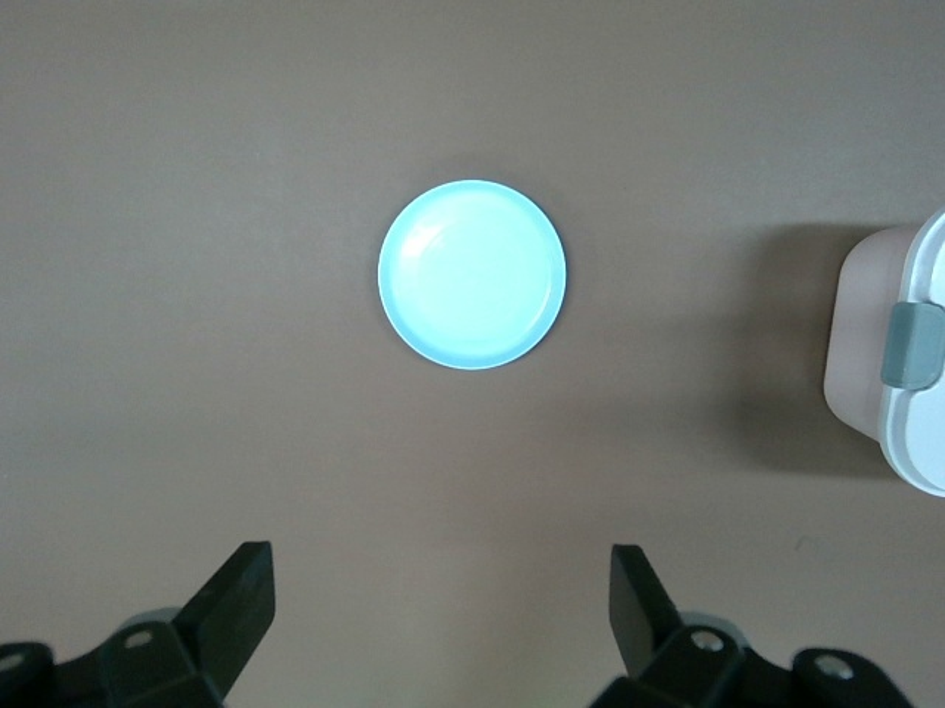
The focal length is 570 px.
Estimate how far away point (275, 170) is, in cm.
57.4
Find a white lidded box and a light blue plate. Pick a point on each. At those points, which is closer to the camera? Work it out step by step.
White lidded box: at (899, 356), depth ≈ 42.6 cm
Light blue plate: at (474, 275), depth ≈ 57.6 cm
Compare the depths: 42.6 < 57.6
Closer to the camera: white lidded box
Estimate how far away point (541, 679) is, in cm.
64.9
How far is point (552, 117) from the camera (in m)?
0.556
